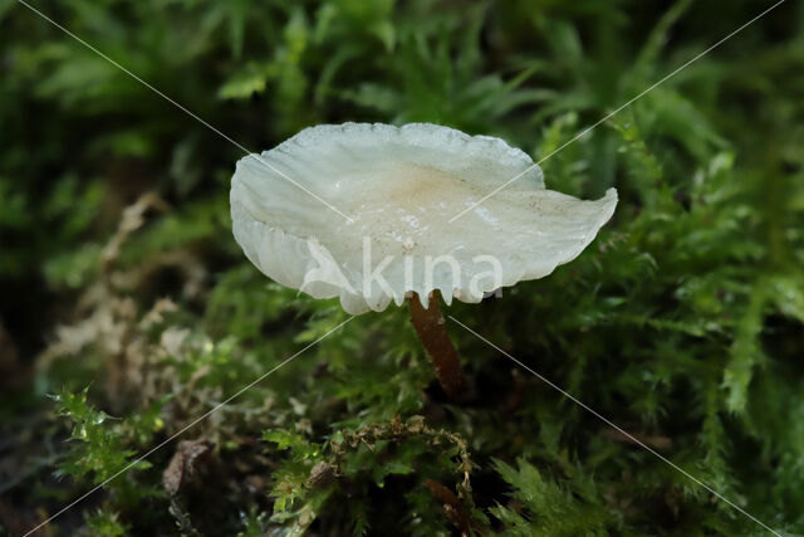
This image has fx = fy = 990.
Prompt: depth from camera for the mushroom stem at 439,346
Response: About 5.5 cm from the camera.

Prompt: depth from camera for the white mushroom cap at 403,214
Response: About 5.0 cm from the camera.

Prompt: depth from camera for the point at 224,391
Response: About 6.2 cm from the camera.

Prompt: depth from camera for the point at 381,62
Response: About 7.4 cm from the camera.

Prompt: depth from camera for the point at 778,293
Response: About 6.4 cm from the camera.

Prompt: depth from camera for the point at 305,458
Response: About 5.3 cm from the camera.

